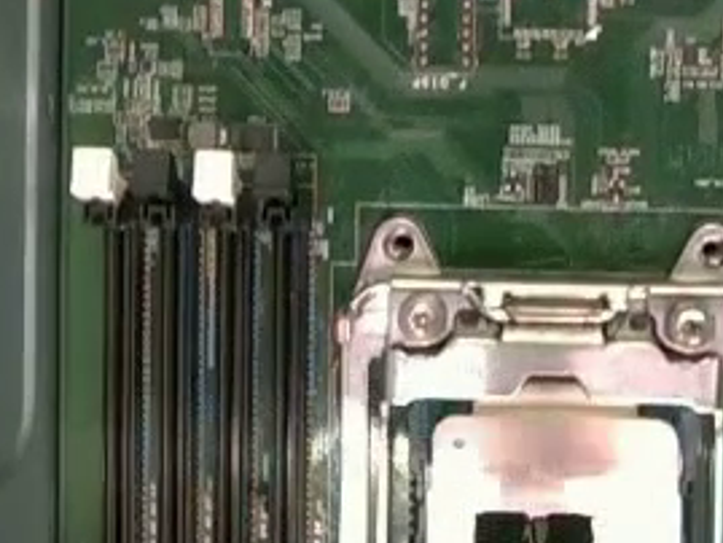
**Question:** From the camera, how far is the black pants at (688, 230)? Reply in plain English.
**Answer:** I can't tell, because I don't see any black pants.

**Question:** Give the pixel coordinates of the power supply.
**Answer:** The camera can't see the power supply from here.

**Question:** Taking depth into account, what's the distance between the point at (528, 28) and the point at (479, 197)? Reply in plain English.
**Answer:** ~3.1 centimetres

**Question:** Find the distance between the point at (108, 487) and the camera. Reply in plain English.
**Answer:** That's 20.4 centimetres.

